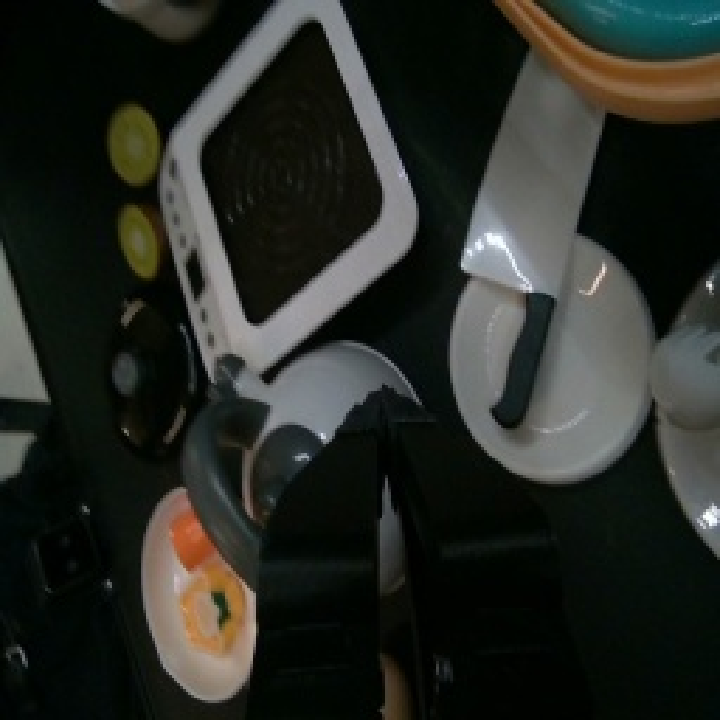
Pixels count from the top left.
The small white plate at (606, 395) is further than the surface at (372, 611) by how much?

about 155 millimetres

